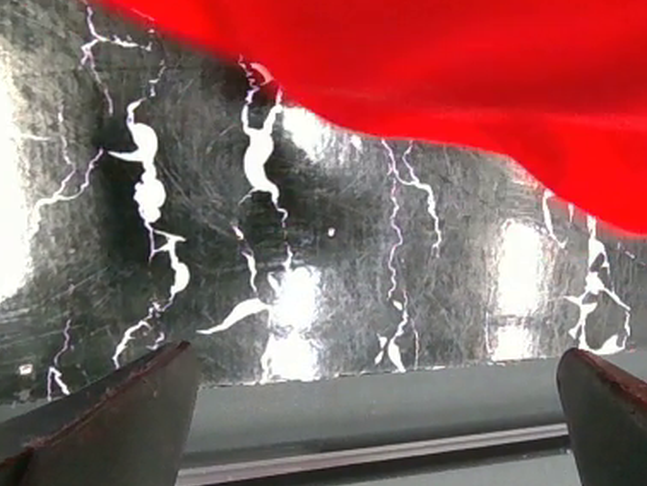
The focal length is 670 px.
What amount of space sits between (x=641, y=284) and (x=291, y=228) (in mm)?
142

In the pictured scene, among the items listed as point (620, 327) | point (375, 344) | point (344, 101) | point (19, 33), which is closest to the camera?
point (19, 33)

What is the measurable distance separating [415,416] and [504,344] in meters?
0.04

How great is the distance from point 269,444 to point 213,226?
81 mm

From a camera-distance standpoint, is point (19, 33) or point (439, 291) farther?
point (439, 291)

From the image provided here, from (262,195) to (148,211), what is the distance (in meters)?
0.03

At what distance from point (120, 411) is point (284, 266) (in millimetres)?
112

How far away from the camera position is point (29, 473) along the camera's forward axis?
8.3cm

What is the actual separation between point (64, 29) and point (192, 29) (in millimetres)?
33

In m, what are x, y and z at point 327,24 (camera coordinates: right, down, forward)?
(0.002, -0.063, 0.199)

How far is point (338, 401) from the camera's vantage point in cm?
23.6

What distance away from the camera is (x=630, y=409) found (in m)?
0.11

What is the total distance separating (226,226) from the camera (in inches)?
8.30

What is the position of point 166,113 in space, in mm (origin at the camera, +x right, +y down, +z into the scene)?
(-45, -37, 199)

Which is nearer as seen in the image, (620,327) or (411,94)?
(411,94)

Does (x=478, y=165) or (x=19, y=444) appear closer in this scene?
(x=19, y=444)

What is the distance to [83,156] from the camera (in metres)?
0.20

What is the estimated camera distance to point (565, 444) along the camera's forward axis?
0.875 ft

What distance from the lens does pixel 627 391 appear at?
11.1 centimetres

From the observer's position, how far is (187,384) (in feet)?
0.48

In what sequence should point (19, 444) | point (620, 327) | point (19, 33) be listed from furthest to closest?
point (620, 327)
point (19, 33)
point (19, 444)

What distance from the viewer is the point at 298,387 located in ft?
0.76

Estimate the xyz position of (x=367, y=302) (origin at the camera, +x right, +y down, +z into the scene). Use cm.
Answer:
(1.5, 2.0, 22.8)
